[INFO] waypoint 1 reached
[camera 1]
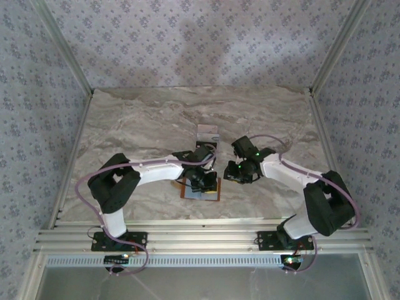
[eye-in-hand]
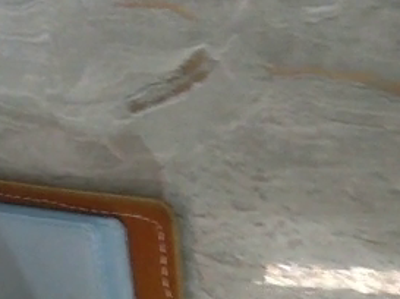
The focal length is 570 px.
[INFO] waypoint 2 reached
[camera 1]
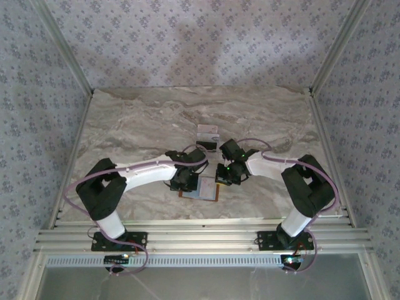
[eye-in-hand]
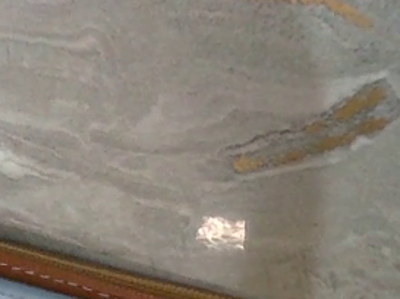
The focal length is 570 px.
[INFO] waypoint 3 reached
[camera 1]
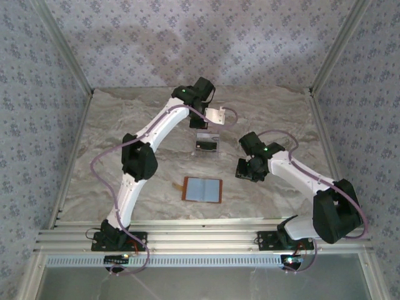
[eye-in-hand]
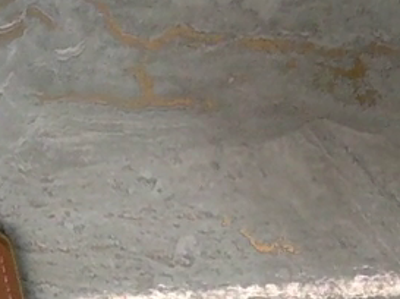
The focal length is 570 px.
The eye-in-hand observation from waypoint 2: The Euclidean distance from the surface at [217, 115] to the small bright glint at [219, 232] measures 2 cm.
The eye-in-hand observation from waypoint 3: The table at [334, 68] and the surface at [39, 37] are 8 cm apart.
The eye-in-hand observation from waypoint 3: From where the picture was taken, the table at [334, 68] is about 13 cm away.
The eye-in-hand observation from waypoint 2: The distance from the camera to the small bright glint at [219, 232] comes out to 8 cm.
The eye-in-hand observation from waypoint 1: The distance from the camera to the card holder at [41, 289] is 15 cm.
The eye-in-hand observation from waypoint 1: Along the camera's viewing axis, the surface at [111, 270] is 14 cm out.
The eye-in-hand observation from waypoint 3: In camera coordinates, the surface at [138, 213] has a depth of 16 cm.
